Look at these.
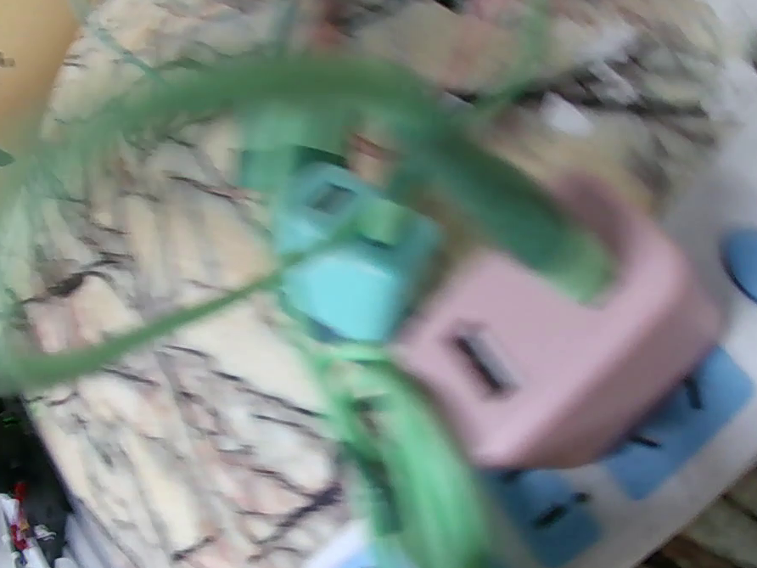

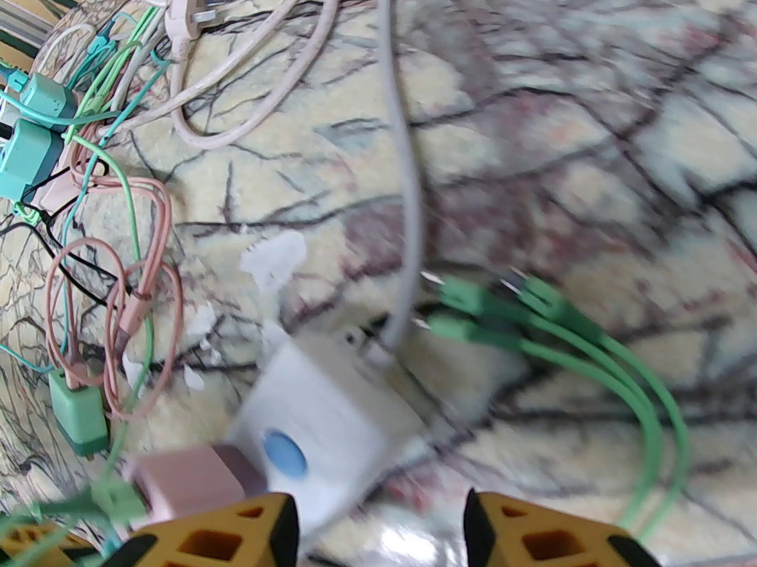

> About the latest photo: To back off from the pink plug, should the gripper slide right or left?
right
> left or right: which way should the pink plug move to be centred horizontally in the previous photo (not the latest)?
left
